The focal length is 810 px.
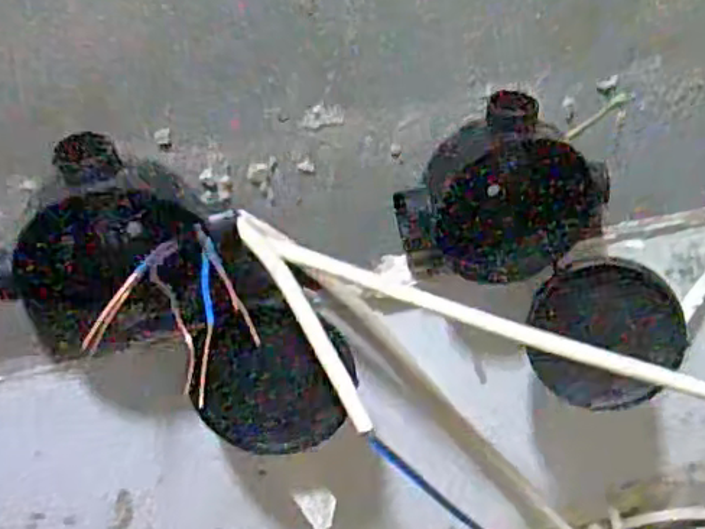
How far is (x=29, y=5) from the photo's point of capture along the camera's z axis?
32.5 cm

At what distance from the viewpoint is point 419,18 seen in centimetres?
36.1

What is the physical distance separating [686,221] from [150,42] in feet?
1.03

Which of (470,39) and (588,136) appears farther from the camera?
(588,136)

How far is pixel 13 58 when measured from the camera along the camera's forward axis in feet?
1.10

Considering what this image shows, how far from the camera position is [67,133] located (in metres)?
0.35

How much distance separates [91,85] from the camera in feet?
1.13

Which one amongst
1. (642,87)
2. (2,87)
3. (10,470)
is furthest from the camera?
(10,470)

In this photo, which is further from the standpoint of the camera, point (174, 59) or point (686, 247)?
point (686, 247)

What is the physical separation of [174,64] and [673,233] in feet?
1.01

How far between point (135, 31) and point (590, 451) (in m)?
0.42

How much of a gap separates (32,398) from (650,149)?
1.163 ft

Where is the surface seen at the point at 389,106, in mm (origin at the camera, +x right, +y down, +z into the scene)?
(17, -74, 381)

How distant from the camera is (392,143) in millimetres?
390

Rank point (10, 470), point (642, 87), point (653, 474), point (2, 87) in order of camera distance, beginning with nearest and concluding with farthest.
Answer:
point (2, 87)
point (642, 87)
point (10, 470)
point (653, 474)

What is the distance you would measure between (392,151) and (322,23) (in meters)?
0.07

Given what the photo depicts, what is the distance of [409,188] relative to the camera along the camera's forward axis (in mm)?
401

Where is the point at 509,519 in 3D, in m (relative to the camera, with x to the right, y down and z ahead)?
(0.118, 0.191, 0.604)

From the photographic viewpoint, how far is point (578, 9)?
1.230 feet

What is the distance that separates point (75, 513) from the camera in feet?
1.60

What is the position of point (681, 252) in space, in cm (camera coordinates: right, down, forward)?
(19.9, -0.7, 48.3)

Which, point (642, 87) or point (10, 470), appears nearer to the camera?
point (642, 87)

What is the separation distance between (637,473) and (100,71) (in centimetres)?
46.9
